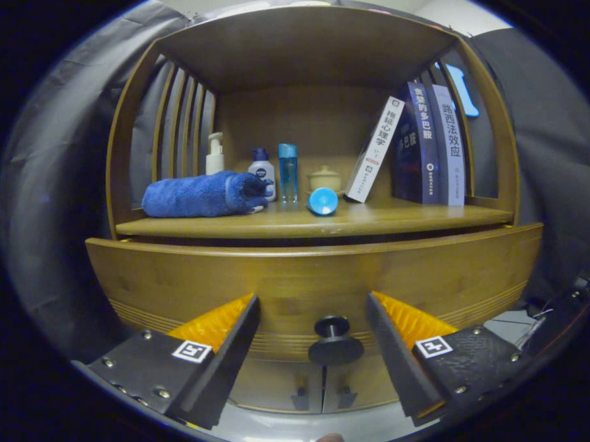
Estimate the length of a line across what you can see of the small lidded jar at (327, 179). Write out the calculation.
True span ≈ 7.4 cm
Edges: (306, 176), (342, 182)
Span in pixels = √((342 - 306)² + (182 - 176)²) = 36 px
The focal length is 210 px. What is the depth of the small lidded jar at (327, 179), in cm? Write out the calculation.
Depth = focal length · true span / span in pixels = 210 · 7.4 / 36 = 43.2 cm
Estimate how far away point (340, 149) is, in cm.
51.7
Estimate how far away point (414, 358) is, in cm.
6.2
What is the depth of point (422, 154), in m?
0.314
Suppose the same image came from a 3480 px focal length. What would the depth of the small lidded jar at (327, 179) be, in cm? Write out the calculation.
Depth = focal length · true span / span in pixels = 3480 · 7.4 / 36 = 715.3 cm
